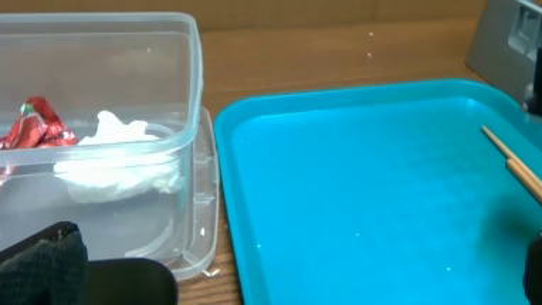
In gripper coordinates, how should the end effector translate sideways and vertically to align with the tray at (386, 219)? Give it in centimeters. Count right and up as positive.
[5.8, -16.4]
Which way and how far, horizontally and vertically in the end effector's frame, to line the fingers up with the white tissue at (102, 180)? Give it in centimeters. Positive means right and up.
[-10.9, -8.1]
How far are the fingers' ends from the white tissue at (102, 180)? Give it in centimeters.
18.6
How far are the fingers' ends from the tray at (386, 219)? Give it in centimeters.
25.7
